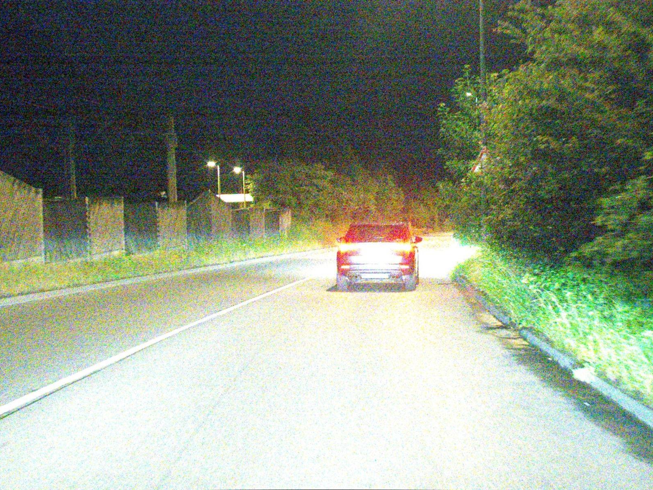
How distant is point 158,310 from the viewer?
24.3 m

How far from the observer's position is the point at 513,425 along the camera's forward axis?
34.9 ft

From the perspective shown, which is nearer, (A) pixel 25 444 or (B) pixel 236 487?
(B) pixel 236 487

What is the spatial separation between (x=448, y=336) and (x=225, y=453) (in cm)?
1000

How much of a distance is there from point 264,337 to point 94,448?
9.10 metres

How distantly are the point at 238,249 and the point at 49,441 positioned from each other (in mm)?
41072

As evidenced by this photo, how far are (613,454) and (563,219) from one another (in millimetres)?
10282

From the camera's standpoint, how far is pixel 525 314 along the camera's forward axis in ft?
65.5

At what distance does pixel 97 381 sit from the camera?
43.7 feet

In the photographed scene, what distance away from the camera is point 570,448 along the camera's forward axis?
9608 mm

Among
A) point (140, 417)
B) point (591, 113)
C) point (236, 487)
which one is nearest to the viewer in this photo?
point (236, 487)

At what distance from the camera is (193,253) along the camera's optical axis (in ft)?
146

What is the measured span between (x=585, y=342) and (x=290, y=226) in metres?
53.6

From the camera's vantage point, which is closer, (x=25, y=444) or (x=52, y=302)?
(x=25, y=444)

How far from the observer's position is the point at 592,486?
322 inches

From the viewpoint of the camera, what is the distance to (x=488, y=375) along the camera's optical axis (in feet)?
46.4

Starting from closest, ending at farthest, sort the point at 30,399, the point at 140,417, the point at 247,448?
the point at 247,448, the point at 140,417, the point at 30,399

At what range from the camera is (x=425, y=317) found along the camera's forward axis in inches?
890

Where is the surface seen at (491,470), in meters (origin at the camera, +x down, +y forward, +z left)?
(1.39, 8.72, -1.03)

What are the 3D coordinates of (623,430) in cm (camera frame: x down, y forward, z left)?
(138, 1053, -223)

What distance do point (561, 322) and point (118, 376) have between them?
17.5ft

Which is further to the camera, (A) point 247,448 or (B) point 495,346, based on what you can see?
(B) point 495,346

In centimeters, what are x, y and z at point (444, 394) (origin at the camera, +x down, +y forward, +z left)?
(132, 1243, -105)
